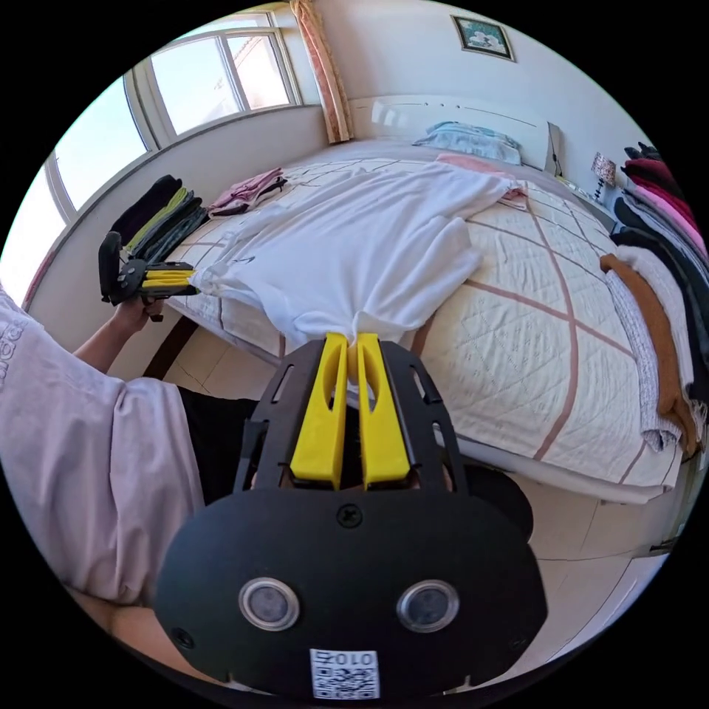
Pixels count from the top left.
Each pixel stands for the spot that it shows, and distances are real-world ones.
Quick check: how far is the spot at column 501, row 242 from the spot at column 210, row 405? 21.8 inches.
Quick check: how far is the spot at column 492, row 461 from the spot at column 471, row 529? 9.8 inches.
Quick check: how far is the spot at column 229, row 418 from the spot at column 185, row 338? 53.7 inches.
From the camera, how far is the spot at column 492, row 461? 8.6 inches.
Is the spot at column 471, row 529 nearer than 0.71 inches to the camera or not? No.
